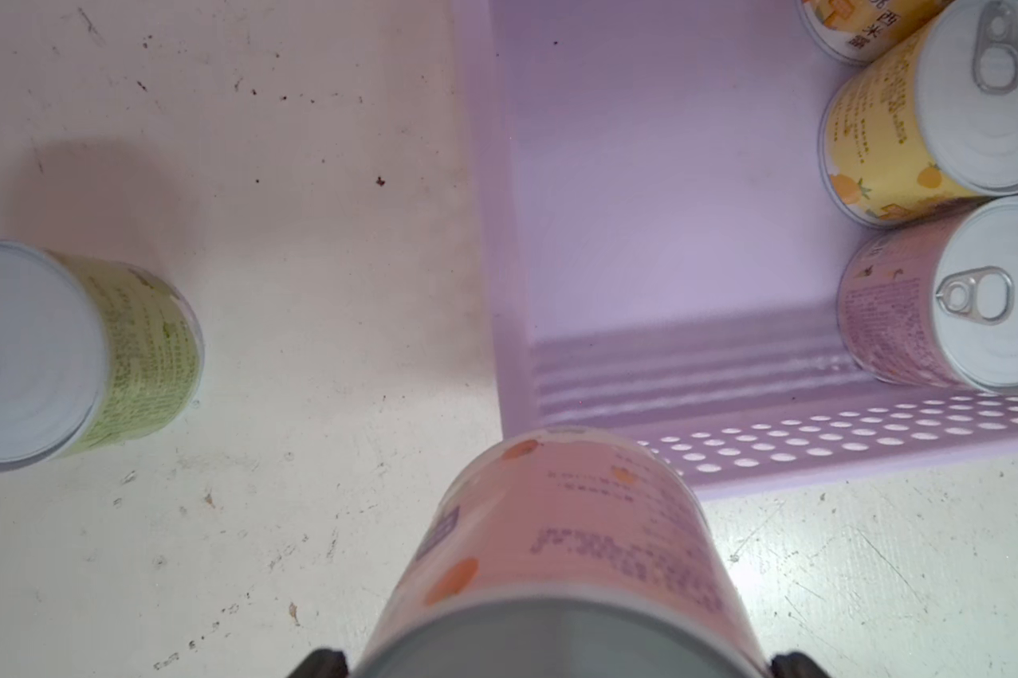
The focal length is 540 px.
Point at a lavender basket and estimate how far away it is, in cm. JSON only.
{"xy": [649, 81], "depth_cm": 25.6}
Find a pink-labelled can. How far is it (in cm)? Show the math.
Location: (968, 294)
Opposite edges: (944, 217), (997, 392)
Span in the image = sqrt((997 - 944)^2 + (392 - 217)^2) = 183 px
Real span: about 7.1 cm
Depth = focal length * real span / span in the image = 540 * 7.1 / 183 = 21.0 cm
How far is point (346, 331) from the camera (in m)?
0.248
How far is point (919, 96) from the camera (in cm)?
20.9
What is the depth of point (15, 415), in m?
0.181
